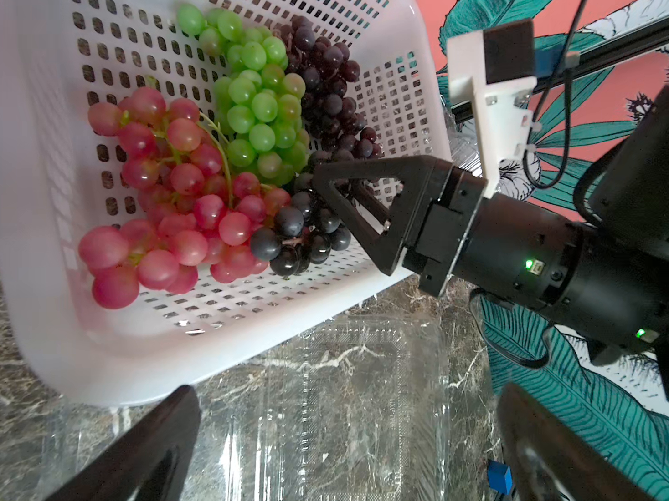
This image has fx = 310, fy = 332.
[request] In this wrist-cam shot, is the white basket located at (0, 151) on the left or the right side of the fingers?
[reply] Left.
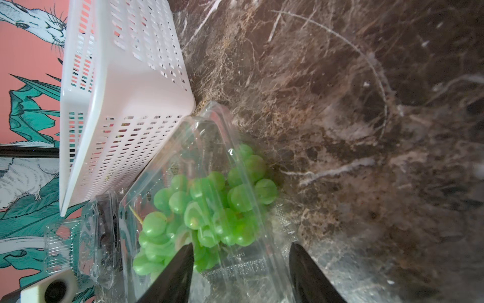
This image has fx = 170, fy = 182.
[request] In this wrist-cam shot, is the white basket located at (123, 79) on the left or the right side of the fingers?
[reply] Left.
